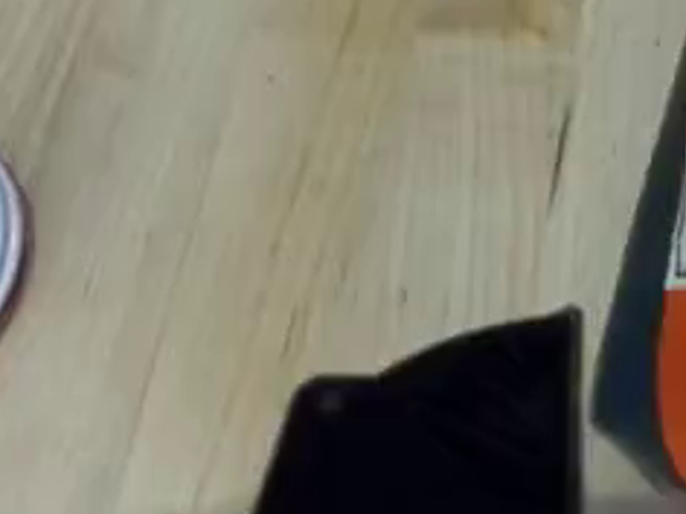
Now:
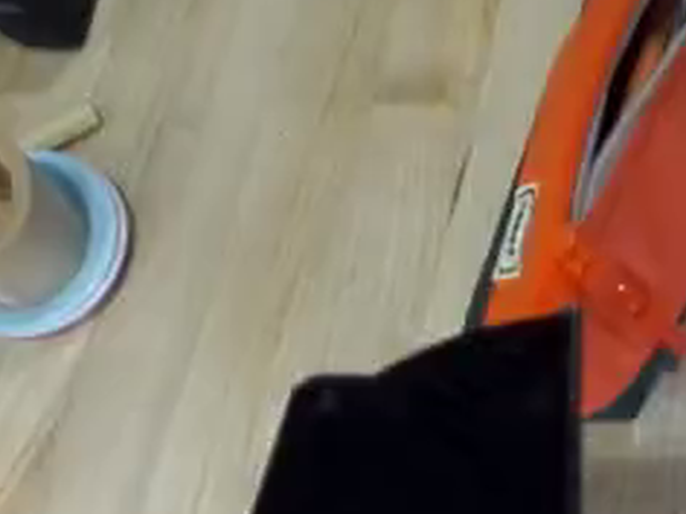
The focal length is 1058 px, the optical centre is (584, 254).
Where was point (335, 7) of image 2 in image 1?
out of view
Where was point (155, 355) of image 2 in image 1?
[72, 435]
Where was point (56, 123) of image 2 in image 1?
out of view
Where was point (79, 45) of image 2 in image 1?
out of view
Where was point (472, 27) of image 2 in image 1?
out of view
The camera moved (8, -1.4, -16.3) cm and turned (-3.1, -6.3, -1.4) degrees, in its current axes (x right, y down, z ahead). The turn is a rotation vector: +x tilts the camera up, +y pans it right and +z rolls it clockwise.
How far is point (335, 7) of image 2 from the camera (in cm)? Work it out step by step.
Match in image 1: out of view, so can't triangulate
Depth by eye: about 47.9 cm
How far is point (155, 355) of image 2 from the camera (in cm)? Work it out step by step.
Match in image 1: (72, 435)
Lens distortion: small
With the camera's turn undone = (72, 435) rotated by (3.1, 6.3, 1.4) degrees = (209, 359)
Disparity in x = 209 - 155 = 54 px
Pixels from centre = 209 - 584 = -375 px
Depth = (focal length * move right - pixels from centre * move ahead) / disparity = (1058 * 8 - (-375) * (-16.3)) / 54 = (8464 - 6112.5) / 54 = 2351.5 / 54 = 43.5 cm
